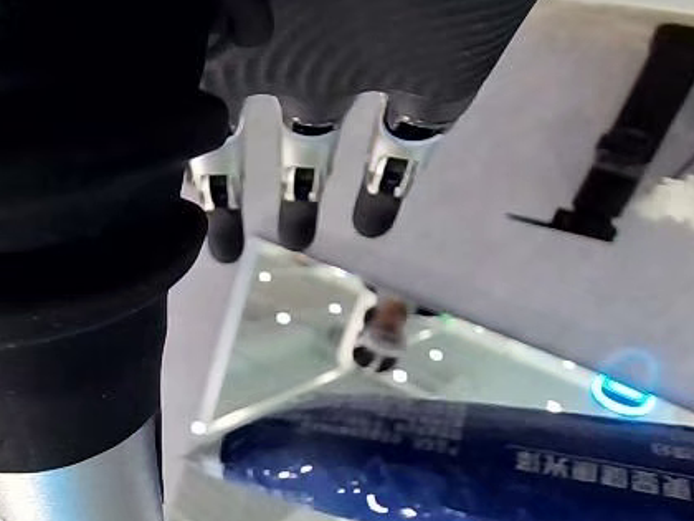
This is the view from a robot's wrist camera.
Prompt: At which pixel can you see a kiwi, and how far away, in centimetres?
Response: I'd need a view that shows the kiwi, and this one doesn't.

Prompt: If I'm looking through this camera, how far away is the surface at x=668, y=470 in centimetres? No need to be exact.
Response: 15 cm, roughly.

Prompt: Can you tell how far the surface at x=402, y=66 is from the camera in centimetres? No need to be exact.
Response: It's roughly 11 cm from the lens.

Prompt: Can you tell how far the tube at x=536, y=490 is from the camera in centimetres? No need to be exact.
Response: It's 14 cm away.

